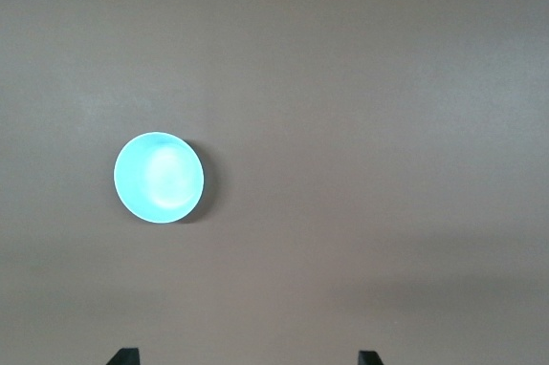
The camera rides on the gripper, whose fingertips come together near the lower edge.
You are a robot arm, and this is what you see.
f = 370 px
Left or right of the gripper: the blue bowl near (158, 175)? Left
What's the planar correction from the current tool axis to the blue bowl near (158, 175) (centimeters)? Left by 15.4 centimetres, up by 8.7 centimetres
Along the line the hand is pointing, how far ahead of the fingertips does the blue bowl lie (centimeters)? 37.4 centimetres
